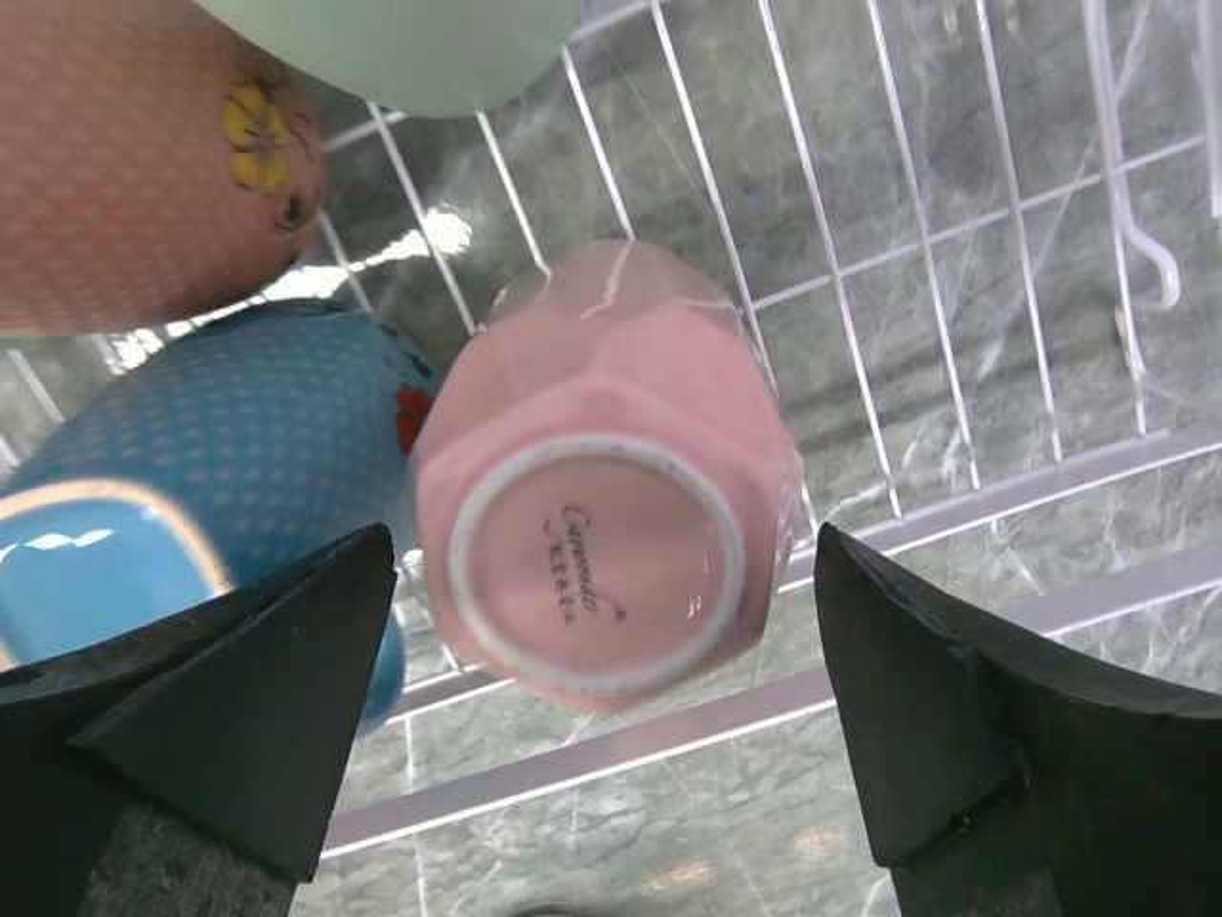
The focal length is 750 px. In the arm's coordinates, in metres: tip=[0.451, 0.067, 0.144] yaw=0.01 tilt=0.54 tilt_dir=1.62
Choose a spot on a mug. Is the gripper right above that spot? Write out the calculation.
Mug: at (608, 467)
Going straight down, the gripper lands at: (598, 547)
Offset right in the picture ≈ 0.004 m
Offset up in the picture ≈ 0.028 m
Picture right, in the arm's axes = (cos(yaw), sin(yaw)) = (cos(0.01), sin(0.01)) = (1.000, 0.010)
Picture up, in the arm's axes = (-sin(yaw), cos(yaw)) = (-0.010, 1.000)
Move = offset right × picture right + offset up × picture up = 0.004 × (1.000, 0.010) + 0.028 × (-0.010, 1.000) = (0.004, 0.028) m
Goal = tip + move = (0.451, 0.067) + (0.004, 0.028) = (0.455, 0.095) m
Length of the move = √(0.004² + 0.028²) = 0.028 m
Lined up (within 0.02 m)? 0.028 ≥ 0.02, so no
